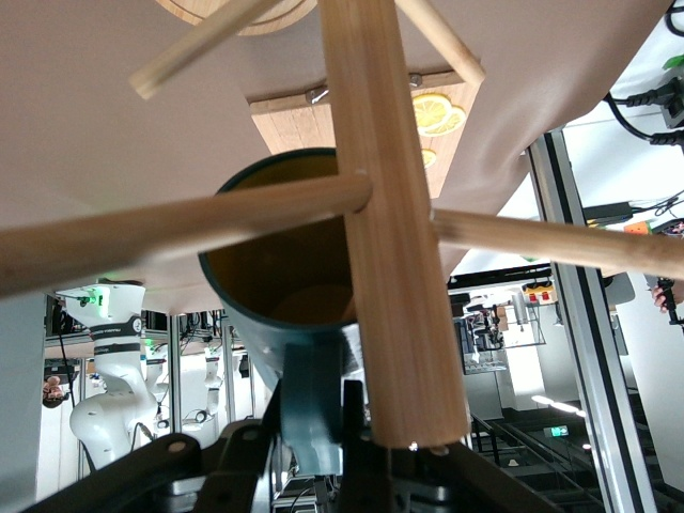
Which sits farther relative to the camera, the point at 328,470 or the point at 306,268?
the point at 306,268

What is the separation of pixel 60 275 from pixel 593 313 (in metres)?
0.568

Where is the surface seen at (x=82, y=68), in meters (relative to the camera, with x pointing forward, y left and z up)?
(0.354, 0.227, 0.166)

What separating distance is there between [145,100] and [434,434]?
43.7cm

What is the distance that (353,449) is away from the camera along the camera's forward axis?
112 millimetres

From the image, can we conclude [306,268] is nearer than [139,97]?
Yes

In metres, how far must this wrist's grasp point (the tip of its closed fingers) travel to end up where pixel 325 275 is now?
0.073

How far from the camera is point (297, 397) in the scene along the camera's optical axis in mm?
114

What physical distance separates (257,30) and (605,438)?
55.4 cm

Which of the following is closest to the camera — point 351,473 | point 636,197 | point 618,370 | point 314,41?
point 351,473

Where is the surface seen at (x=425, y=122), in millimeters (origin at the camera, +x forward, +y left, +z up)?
(467, -91, 157)

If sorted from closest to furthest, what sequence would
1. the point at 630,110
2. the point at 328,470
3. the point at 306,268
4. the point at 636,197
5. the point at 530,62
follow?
the point at 328,470
the point at 306,268
the point at 530,62
the point at 630,110
the point at 636,197

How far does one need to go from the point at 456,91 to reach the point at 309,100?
0.500ft

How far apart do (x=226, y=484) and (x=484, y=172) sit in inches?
25.85

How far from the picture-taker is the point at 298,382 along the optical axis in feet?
0.378

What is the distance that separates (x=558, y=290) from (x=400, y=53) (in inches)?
19.89

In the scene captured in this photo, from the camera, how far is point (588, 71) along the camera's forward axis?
43.8 cm

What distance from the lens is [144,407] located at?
3.535 ft

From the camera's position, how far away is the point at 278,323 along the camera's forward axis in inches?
4.52

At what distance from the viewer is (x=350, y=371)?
146mm

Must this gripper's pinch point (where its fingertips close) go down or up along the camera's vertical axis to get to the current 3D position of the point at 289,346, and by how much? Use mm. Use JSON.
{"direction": "up", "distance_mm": 37}

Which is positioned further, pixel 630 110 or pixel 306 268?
pixel 630 110

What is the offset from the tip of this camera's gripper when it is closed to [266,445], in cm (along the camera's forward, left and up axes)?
(-4.9, 1.2, 1.1)

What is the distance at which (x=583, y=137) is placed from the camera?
0.625 m

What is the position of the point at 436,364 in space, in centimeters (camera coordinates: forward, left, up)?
(9.5, -2.1, -2.4)

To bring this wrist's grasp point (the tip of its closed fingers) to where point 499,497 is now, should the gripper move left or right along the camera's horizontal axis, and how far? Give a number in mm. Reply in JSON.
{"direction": "right", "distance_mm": 45}

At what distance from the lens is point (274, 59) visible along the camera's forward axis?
37.4 centimetres
